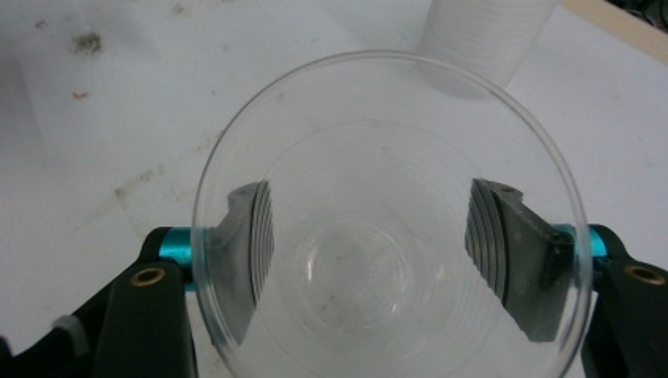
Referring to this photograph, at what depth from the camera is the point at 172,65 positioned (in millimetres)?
252

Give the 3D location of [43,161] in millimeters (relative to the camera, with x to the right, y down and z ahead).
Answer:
(-181, -17, 211)

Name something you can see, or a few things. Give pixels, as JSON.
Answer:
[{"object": "single clear plastic cup", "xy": [389, 229]}]

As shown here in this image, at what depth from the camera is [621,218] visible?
193mm

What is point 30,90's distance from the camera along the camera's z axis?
0.788 ft

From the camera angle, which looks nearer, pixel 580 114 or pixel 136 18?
pixel 580 114

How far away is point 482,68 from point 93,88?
265 millimetres

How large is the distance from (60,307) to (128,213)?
0.181ft

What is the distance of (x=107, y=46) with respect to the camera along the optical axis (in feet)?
0.861

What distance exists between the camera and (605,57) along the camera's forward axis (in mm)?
256

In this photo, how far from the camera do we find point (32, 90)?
240 millimetres

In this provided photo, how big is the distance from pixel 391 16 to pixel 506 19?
11.7 cm

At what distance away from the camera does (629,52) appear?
0.850 ft

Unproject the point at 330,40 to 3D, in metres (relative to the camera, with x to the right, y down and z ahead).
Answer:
(-0.003, -0.115, 0.266)

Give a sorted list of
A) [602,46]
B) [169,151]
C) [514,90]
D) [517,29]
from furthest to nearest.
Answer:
1. [602,46]
2. [514,90]
3. [169,151]
4. [517,29]

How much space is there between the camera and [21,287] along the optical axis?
17.4 centimetres

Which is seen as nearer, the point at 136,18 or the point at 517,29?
the point at 517,29

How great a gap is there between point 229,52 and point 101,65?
0.094 m
